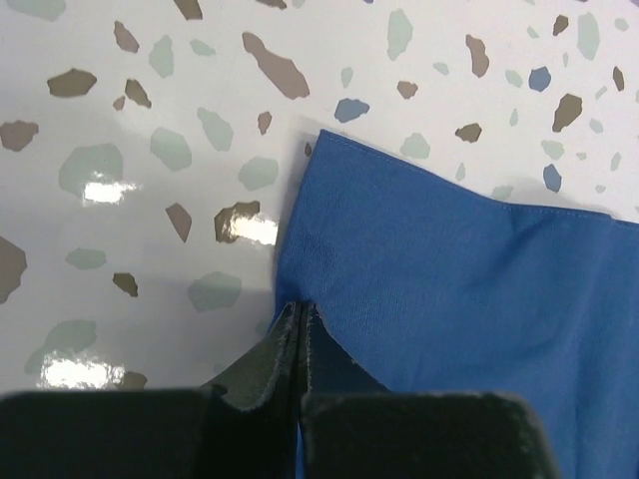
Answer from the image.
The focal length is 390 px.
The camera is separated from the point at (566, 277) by 20.3 cm.
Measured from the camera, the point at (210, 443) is 3.5 cm away.
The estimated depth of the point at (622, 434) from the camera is 22.9 cm.
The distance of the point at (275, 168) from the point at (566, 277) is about 16.2 cm.
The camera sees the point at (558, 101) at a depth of 20.3 cm.
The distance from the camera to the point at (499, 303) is 19.0 cm.
